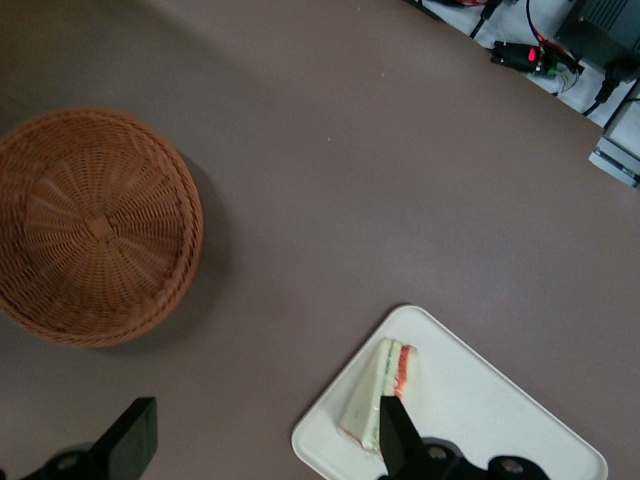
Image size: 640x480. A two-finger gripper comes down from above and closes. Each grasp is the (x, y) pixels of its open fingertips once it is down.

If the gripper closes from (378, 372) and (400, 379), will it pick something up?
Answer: No

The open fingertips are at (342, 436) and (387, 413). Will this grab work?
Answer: Yes

